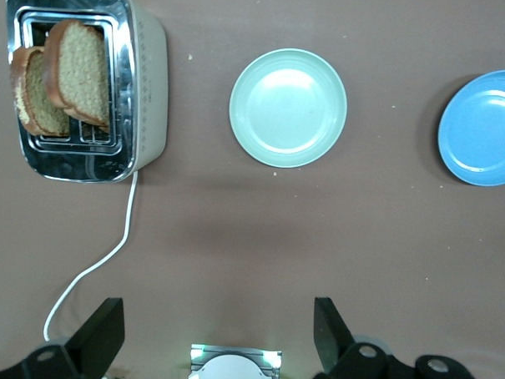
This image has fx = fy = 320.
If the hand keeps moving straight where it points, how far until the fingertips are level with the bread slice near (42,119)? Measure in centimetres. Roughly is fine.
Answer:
That'd be 23 cm.
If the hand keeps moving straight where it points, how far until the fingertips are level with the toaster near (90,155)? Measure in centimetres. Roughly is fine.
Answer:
That'd be 26 cm.
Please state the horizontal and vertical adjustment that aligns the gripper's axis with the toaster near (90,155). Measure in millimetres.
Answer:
To line the gripper up with the toaster near (90,155) in its own frame, it should move 183 mm to the left and 74 mm up.
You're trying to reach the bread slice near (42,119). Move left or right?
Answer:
Left, I think.
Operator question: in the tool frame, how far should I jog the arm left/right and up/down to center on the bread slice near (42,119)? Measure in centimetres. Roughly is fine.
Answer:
Go 23 cm to the left and 12 cm up.
